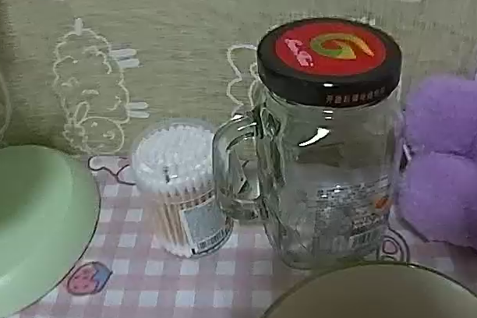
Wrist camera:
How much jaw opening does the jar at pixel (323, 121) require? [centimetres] 9.6 cm
